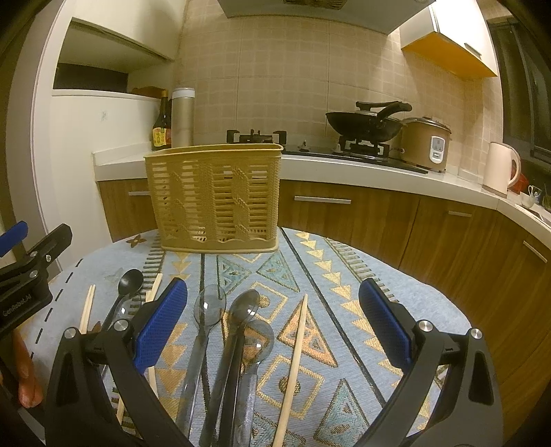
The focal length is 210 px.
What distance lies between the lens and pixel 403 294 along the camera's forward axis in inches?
8.89

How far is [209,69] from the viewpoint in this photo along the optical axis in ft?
2.801

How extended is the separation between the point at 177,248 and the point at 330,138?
951mm

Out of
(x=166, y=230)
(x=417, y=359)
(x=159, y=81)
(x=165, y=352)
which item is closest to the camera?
(x=417, y=359)

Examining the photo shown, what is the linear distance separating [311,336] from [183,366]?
0.123 m

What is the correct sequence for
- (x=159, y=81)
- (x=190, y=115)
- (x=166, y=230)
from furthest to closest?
(x=159, y=81) > (x=190, y=115) > (x=166, y=230)

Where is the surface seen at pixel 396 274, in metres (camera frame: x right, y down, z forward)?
(0.174, 0.072, 0.260)

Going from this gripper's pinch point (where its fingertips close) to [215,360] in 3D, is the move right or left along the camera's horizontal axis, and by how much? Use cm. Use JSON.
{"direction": "left", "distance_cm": 5.3}

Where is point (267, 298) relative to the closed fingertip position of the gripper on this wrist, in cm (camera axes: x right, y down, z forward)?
(-0.8, 4.7, 9.9)

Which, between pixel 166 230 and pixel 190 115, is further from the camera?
pixel 190 115

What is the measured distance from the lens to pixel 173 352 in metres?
0.153

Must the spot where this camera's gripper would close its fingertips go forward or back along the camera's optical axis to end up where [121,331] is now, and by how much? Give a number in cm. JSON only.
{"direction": "back", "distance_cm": 7.5}

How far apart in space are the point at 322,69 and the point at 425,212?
841mm

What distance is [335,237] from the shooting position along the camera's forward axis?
0.569m

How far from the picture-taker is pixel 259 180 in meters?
0.261

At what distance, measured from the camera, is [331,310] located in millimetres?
211

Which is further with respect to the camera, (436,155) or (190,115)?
(436,155)

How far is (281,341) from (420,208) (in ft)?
1.875

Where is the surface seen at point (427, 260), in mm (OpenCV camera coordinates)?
(543, 127, 599)

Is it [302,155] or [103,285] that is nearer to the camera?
[103,285]

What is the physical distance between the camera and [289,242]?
33.5cm

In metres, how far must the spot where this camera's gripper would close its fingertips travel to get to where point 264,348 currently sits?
0.087

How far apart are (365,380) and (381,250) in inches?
20.49

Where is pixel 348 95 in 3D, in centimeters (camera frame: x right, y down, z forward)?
(38.2, -66.5, 89.6)

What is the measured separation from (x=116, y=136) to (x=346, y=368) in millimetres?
886

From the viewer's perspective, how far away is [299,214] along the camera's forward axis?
1.775ft

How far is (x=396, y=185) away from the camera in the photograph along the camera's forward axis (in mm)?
483
